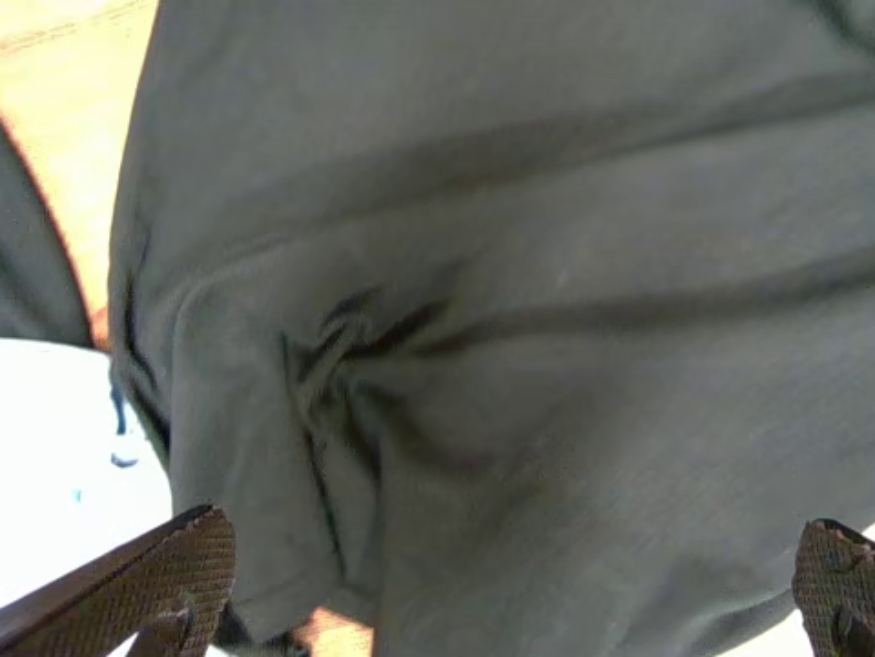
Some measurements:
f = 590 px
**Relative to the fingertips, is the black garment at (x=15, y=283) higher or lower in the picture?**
Higher

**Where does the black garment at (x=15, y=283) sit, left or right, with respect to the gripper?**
Left

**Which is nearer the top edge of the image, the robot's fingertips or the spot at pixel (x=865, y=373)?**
The spot at pixel (x=865, y=373)

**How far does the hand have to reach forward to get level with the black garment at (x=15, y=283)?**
15.3 cm

